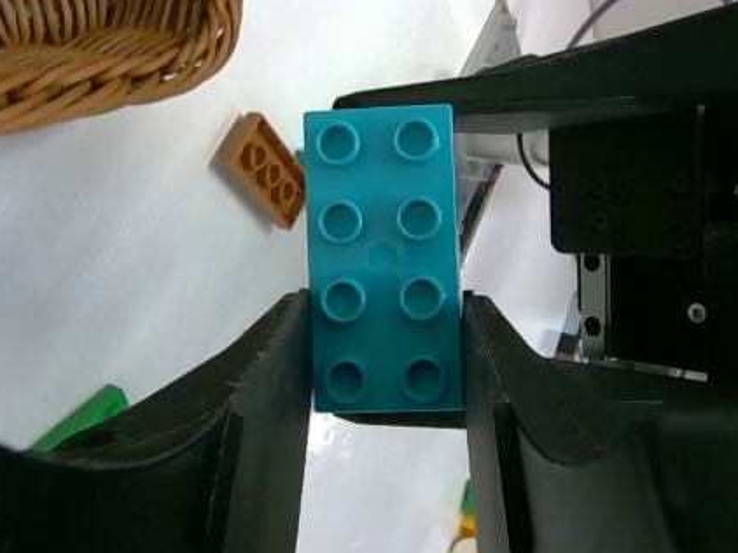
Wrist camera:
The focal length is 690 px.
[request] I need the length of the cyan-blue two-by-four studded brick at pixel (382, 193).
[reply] 6.2 cm
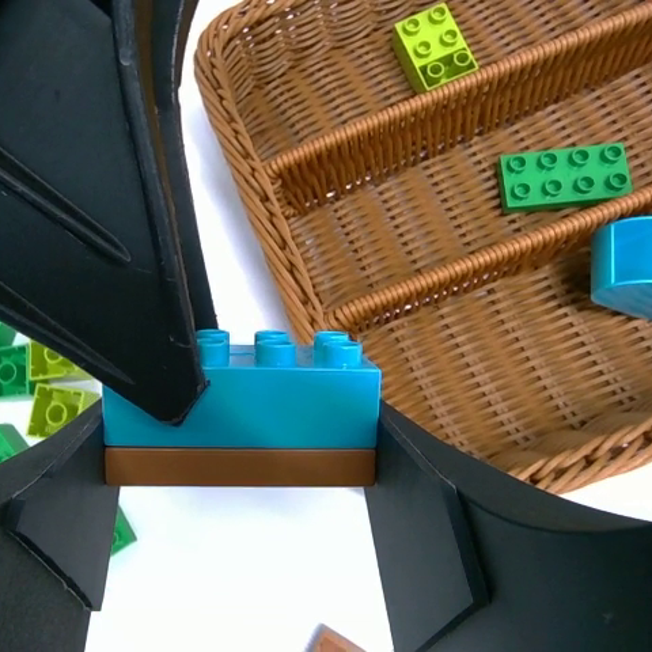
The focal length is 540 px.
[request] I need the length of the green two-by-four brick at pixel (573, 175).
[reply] 6.5 cm
